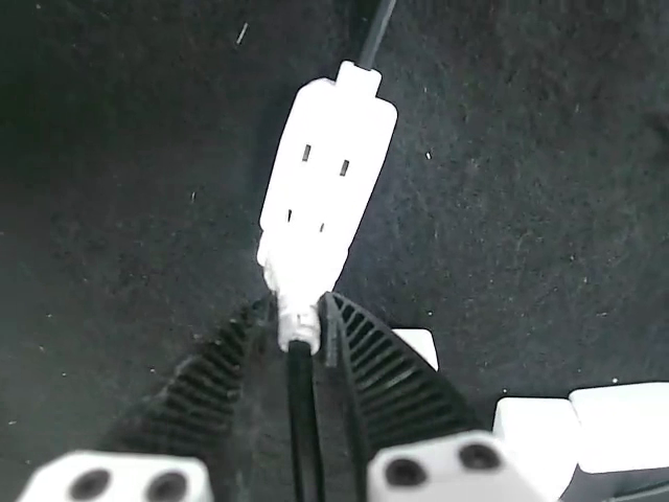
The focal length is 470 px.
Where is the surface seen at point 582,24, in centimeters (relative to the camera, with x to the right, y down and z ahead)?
(7.0, -6.1, 13.1)

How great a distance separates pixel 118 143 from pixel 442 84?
10.5 cm

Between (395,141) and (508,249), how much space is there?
56mm

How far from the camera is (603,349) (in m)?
0.183

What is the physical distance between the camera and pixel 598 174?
0.151 metres

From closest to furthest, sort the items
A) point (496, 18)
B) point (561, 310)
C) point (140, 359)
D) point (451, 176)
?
point (496, 18) → point (451, 176) → point (561, 310) → point (140, 359)

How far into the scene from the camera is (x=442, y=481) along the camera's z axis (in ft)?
0.234

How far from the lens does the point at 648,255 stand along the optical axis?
0.163m

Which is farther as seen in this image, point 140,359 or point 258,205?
point 140,359

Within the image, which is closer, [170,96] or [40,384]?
[170,96]

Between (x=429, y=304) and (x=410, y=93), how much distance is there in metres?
0.078

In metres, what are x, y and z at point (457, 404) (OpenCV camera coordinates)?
(0.024, 0.030, 0.089)

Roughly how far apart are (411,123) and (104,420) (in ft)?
0.632

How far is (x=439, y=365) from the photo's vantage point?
193mm

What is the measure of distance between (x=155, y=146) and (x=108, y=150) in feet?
0.054

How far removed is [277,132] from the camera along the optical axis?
0.152m

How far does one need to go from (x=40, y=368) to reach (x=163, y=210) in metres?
0.104

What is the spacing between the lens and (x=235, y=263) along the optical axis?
0.579ft

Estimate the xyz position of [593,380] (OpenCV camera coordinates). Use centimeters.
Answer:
(10.6, 5.4, 19.1)

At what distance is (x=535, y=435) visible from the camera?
0.609 ft

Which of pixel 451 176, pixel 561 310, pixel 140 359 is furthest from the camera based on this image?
pixel 140 359

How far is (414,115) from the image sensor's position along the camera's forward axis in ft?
0.479
